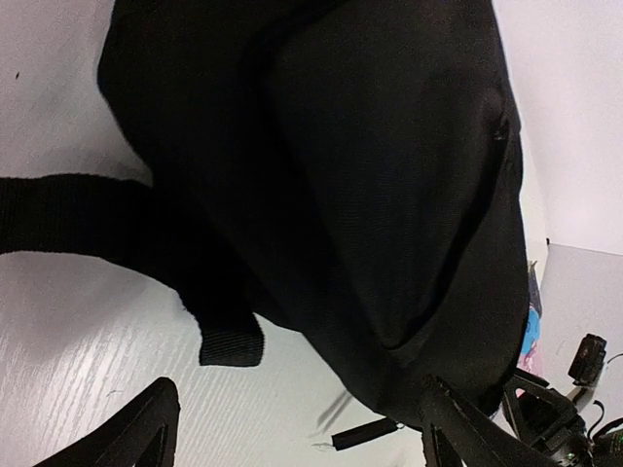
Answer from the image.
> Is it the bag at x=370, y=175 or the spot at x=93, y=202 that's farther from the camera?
bag at x=370, y=175
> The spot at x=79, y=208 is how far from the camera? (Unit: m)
0.107
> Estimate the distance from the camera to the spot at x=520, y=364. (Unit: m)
0.390
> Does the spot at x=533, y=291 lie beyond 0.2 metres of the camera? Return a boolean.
true
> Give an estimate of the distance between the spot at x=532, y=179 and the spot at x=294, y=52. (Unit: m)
0.621
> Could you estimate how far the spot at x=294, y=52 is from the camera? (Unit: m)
0.139
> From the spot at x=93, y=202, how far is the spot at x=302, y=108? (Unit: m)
0.099
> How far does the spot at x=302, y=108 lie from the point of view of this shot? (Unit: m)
0.147
